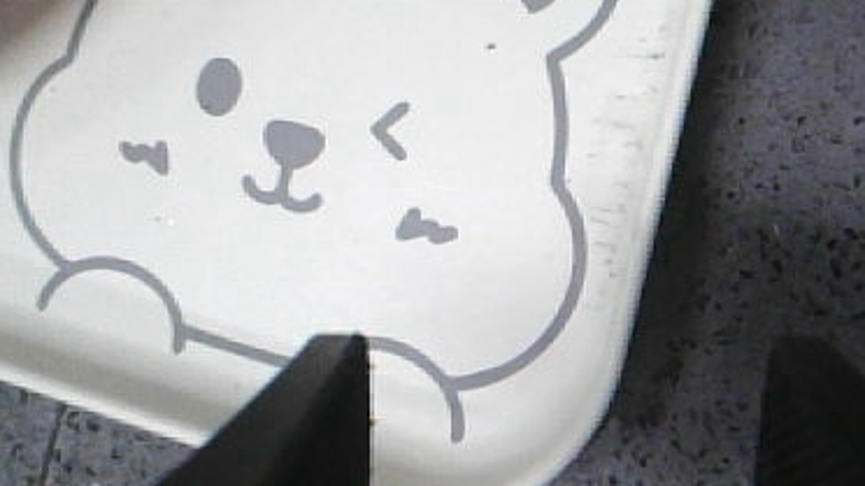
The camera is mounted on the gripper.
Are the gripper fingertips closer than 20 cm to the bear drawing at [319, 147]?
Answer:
yes
